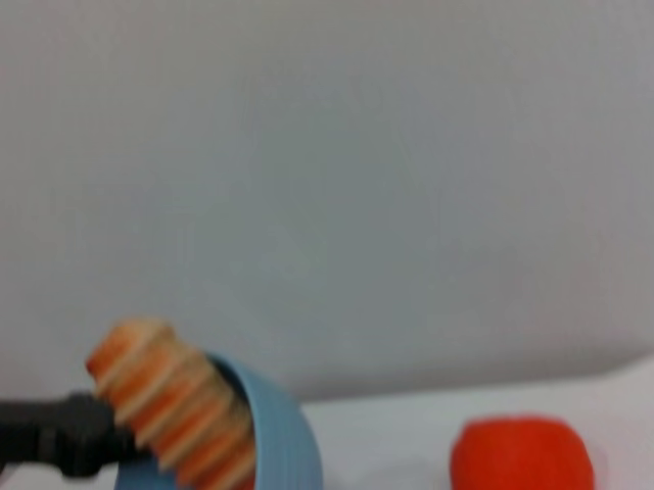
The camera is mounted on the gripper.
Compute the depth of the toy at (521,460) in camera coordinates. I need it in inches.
13.3 inches
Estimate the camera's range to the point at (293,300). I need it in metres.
0.564 metres
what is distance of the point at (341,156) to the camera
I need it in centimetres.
47.1 centimetres
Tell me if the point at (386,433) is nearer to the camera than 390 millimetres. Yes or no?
no
